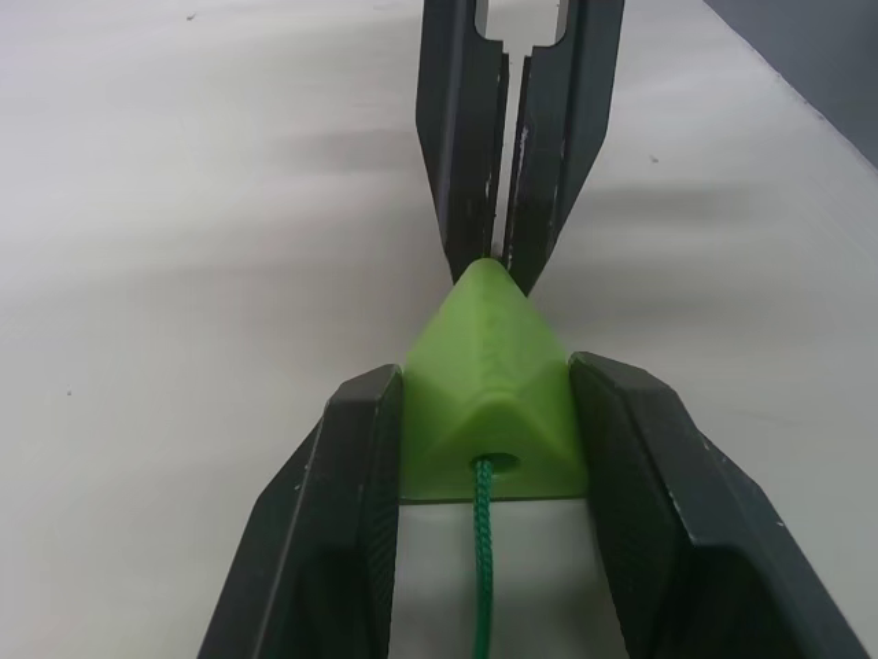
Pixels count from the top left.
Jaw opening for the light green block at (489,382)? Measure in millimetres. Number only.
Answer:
28
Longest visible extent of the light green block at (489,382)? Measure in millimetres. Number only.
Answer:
42
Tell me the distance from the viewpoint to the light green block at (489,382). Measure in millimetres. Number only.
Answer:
78
